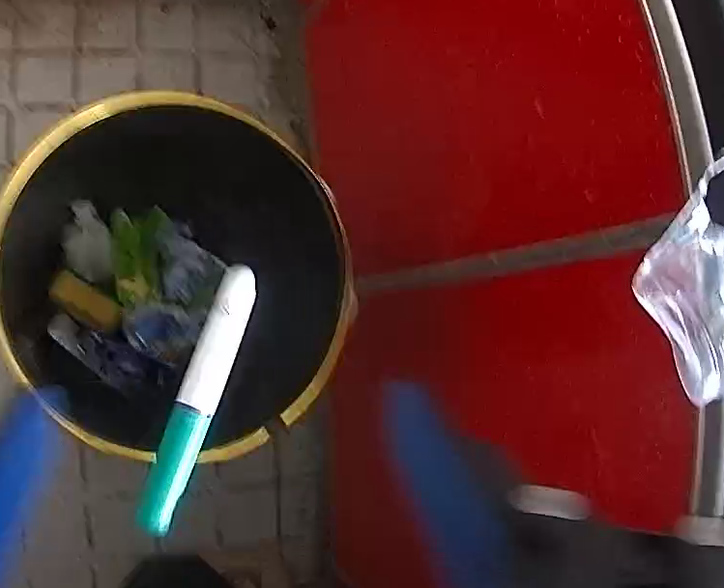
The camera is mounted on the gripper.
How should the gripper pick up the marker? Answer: Close the fingers gently around the middle of its barrel and lift it without squeezing too hard.
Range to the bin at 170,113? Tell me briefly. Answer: 38.0 cm.
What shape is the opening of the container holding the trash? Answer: Round
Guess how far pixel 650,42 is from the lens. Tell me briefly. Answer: Around 29.0 cm.
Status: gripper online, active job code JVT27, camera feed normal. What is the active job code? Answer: The active job code is JVT27.
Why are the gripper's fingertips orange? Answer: They aren't orange; the gripper's fingertips are blue.
